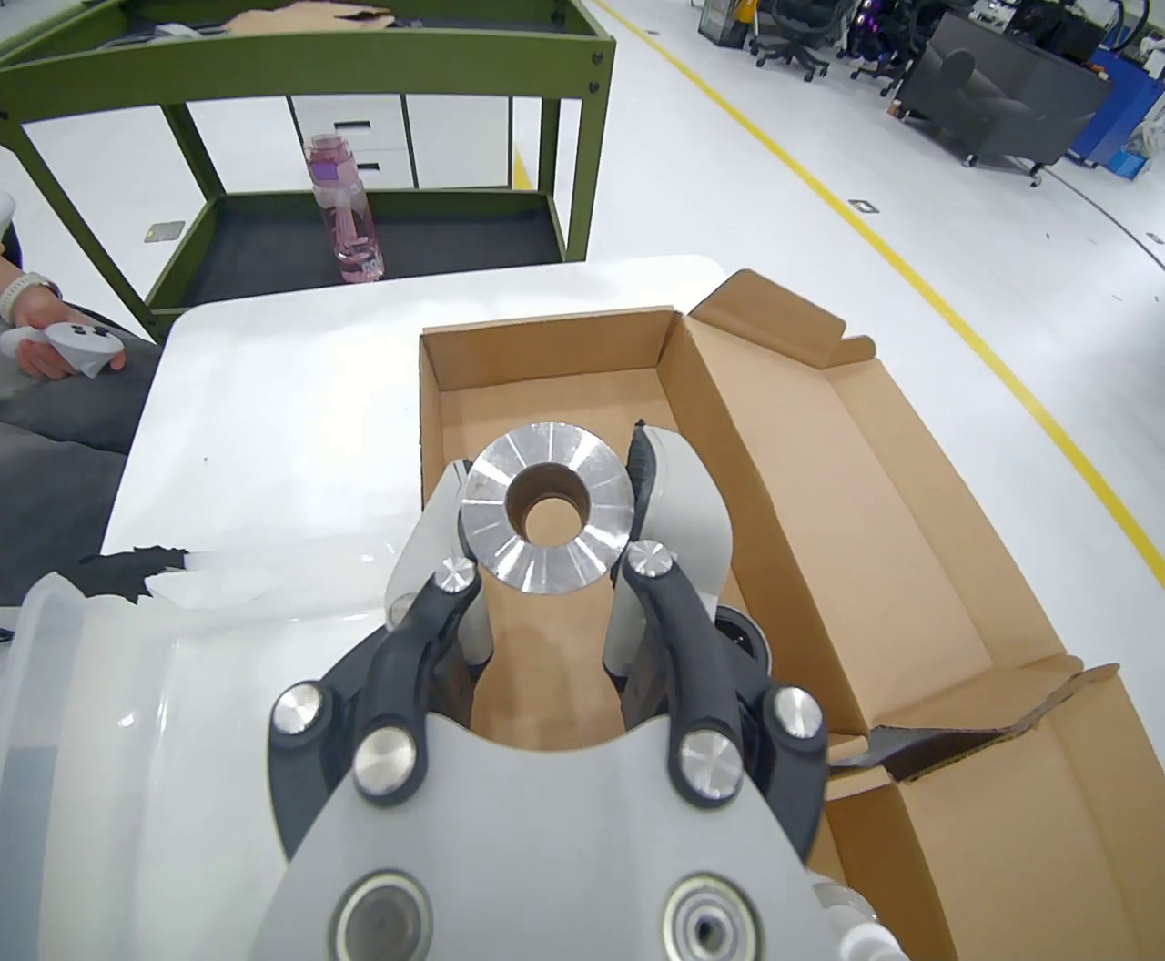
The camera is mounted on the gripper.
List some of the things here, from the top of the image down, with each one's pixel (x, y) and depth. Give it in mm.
1. black office chair: [910, 25]; 2641 mm
2. black office chair: [788, 30]; 2960 mm
3. green utility cart: [551, 51]; 421 mm
4. white drawer cabinet: [368, 122]; 1471 mm
5. white drawer cabinet: [460, 141]; 1591 mm
6. white drawer cabinet: [378, 169]; 1600 mm
7. pink water bottle: [340, 195]; 631 mm
8. open cardboard box: [877, 585]; 274 mm

